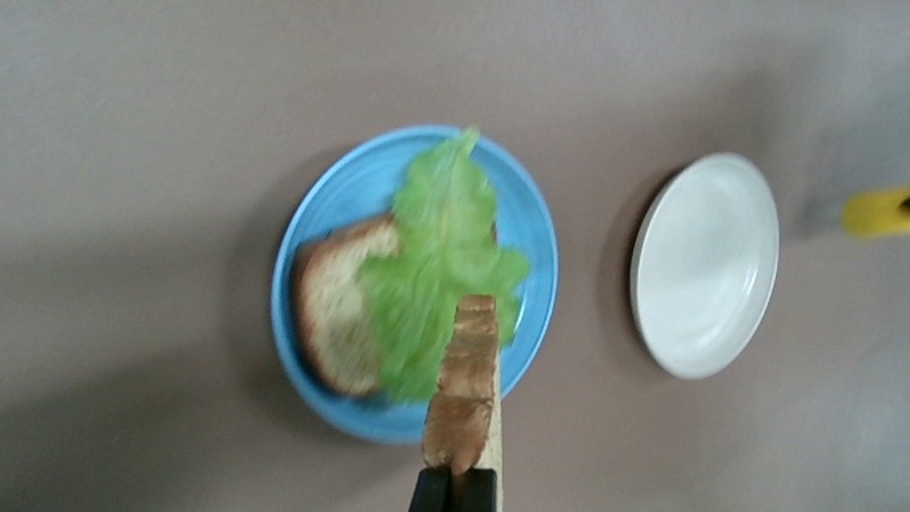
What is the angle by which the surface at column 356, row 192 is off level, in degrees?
9
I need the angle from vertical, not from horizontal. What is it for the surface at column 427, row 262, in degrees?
58
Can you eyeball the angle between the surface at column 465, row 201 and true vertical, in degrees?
71
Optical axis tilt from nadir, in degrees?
32
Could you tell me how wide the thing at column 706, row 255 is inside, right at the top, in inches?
7.4
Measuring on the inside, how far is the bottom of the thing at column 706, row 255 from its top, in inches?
0.7
